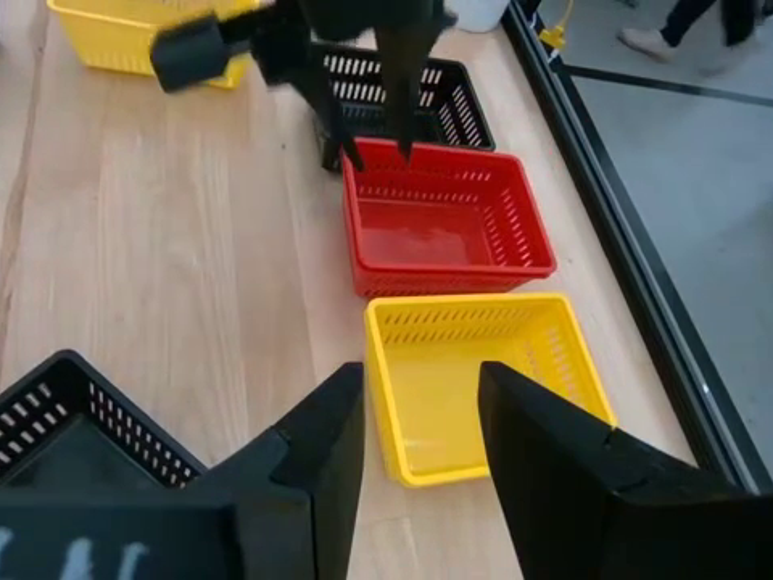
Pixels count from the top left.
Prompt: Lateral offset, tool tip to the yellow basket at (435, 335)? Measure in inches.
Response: right by 1.4 inches

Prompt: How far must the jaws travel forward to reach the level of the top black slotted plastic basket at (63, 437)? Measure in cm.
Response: about 15.0 centimetres

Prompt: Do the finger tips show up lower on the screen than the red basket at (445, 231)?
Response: yes

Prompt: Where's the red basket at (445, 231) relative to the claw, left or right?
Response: right

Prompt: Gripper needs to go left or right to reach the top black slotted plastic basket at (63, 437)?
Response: left

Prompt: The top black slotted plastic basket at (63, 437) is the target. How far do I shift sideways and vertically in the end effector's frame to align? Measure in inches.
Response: left by 7.2 inches and down by 4.8 inches

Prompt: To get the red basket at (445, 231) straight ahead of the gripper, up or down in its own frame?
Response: down

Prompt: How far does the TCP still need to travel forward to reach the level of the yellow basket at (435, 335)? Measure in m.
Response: about 0.244 metres

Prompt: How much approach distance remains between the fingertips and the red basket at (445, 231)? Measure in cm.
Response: about 33.7 centimetres

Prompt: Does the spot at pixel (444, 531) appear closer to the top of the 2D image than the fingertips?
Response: no

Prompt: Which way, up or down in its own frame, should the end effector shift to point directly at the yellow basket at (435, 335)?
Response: down

